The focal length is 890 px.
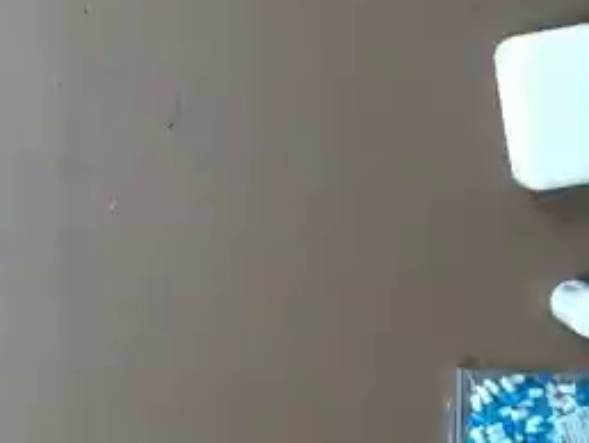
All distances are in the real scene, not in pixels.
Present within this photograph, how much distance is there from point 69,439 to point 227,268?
0.17 m

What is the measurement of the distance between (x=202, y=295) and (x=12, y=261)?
5.56 inches

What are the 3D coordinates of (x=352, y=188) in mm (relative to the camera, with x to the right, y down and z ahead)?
(41, -25, 649)

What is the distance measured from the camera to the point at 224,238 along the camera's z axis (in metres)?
0.65

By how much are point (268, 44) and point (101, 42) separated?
12.0 centimetres

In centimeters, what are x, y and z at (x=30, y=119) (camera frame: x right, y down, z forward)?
(-19.1, -7.4, 62.3)

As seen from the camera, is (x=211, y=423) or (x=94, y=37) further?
(x=211, y=423)

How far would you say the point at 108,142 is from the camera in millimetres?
630

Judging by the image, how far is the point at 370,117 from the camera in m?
0.64

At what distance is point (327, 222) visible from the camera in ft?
2.14

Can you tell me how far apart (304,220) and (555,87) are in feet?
0.65

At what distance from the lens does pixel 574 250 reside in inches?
26.36

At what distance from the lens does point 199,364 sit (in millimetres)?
658

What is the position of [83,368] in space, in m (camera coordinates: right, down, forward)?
(-0.157, 0.108, 0.652)

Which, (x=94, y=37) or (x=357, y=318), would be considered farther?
(x=357, y=318)

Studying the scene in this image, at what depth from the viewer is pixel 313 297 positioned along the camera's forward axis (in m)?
0.66

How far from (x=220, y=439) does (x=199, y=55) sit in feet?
0.93

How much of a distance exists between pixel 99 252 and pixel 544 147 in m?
0.32

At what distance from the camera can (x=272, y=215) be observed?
647 mm

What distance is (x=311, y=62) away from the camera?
2.081ft
